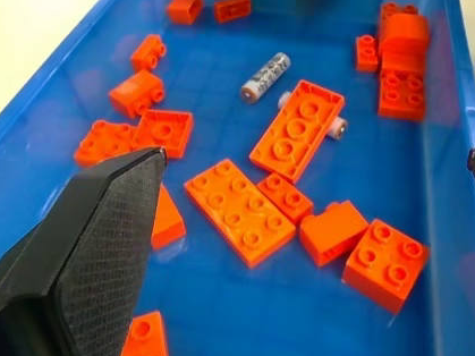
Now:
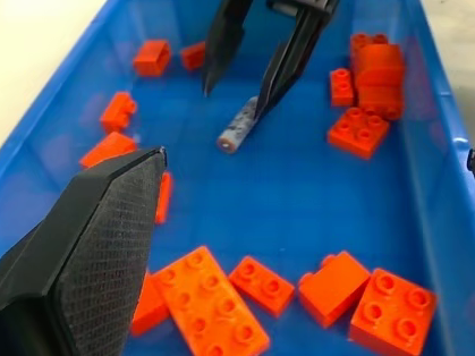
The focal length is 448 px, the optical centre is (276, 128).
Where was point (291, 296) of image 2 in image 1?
[293, 233]
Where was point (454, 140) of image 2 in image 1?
[467, 108]
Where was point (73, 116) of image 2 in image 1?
[107, 49]
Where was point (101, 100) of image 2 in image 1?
[134, 39]
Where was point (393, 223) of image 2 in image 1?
[399, 183]
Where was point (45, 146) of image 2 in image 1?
[80, 73]
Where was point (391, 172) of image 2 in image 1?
[403, 137]
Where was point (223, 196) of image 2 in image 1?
[240, 140]
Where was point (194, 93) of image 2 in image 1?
[222, 44]
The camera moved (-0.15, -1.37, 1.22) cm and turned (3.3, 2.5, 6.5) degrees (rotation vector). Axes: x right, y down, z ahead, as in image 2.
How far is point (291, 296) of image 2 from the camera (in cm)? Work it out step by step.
In image 1: (293, 233)
Lens distortion: small
Without the rotation = (293, 233) rotated by (-3.3, -2.5, -6.5) degrees = (287, 259)
Disparity in y = 259 - 296 = -37 px
Pixels from centre = 259 - 128 = 131 px
Depth = (focal length × move down - pixels from centre × move ahead) / disparity = (448 × (-1.37) - 131 × 1.22) / (-37) = (-613.76 - 159.82) / (-37) = -773.58 / (-37) = 20.9 cm
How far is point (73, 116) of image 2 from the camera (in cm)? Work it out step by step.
In image 1: (107, 49)
Lens distortion: small
Without the rotation = (107, 49) rotated by (-3.3, -2.5, -6.5) degrees = (79, 95)
Disparity in y = 95 - 116 = -21 px
Pixels from centre = 95 - 128 = -33 px
Depth = (focal length × move down - pixels from centre × move ahead) / disparity = (448 × (-1.37) - (-33) × 1.22) / (-21) = (-613.76 - (-40.26)) / (-21) = -573.5 / (-21) = 27.3 cm
